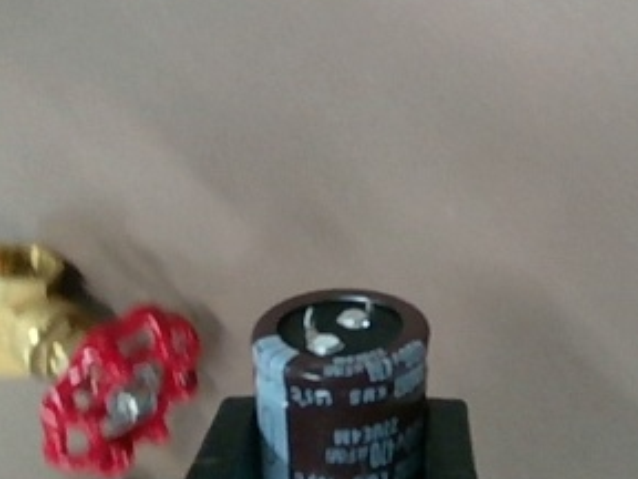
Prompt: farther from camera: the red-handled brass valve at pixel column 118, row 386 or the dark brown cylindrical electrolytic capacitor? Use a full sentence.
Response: Looking at the red-handled brass valve at pixel column 118, row 386 and the dark brown cylindrical electrolytic capacitor, the one further back is the red-handled brass valve.

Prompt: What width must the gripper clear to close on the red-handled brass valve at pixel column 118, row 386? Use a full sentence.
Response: Edge to edge, the red-handled brass valve at pixel column 118, row 386 spans 4.8 cm.

